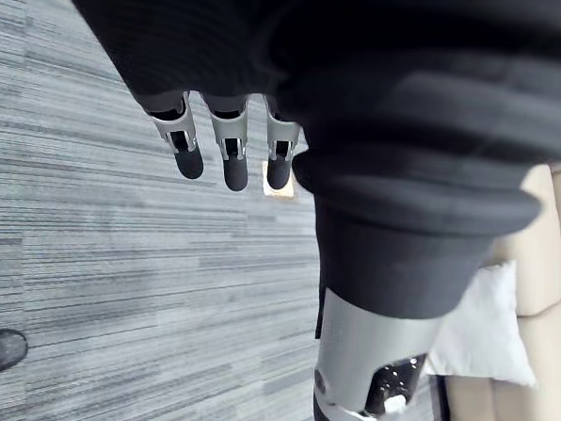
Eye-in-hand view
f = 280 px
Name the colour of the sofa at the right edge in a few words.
Beige
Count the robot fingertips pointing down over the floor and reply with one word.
Three
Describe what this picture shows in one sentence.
A black and silver robot hand is seen up close above a grey streaked floor, with a beige sofa and a white cushion at the right.
is pixel [237, 120] more distant from the lens than the white cushion seen at [480, 332]
Answer in JSON.
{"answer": false}
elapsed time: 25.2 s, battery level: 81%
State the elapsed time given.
25.2 s
nearer the camera? pixel [212, 328] or pixel [60, 137]
Answer in JSON.
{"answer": "pixel [60, 137]"}
